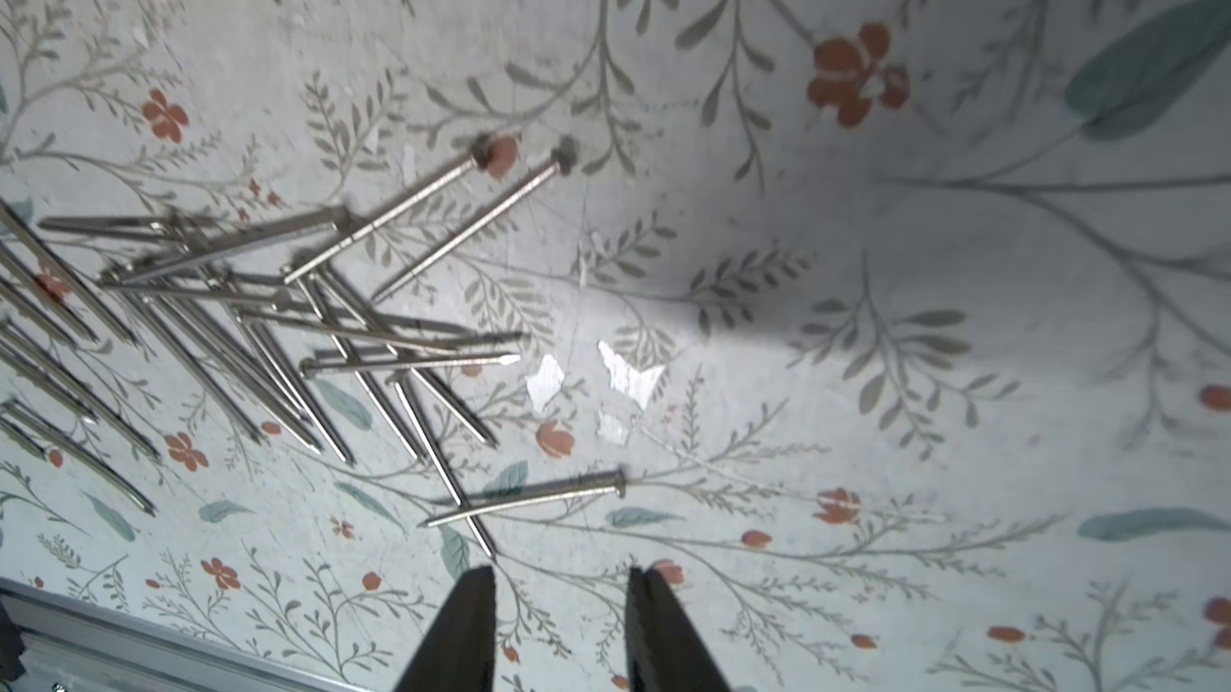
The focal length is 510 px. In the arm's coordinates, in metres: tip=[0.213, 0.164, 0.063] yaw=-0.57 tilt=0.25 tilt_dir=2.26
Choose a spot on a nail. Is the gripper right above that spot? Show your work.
Nail: pixel (560, 162)
Spot straight below the gripper: (619, 407)
Gap right in the image ≈ -0.017 m
Gap up in the image ≈ 0.065 m
Image right, in the arm's axes = (cos(yaw), sin(yaw)) = (cos(-0.57), sin(-0.57)) = (0.842, -0.540)
Image up, in the arm's axes = (-sin(yaw), cos(yaw)) = (0.540, 0.842)
Move = gap right × image right + gap up × image up = -0.017 × (0.842, -0.540) + 0.065 × (0.540, 0.842) = (0.021, 0.064) m
Goal = tip + move = (0.213, 0.164) + (0.021, 0.064) = (0.234, 0.228) m
Length of the move = √(0.021² + 0.064²) = 0.067 m
Lined up (within 0.02 m)? 0.067 ≥ 0.02, so no
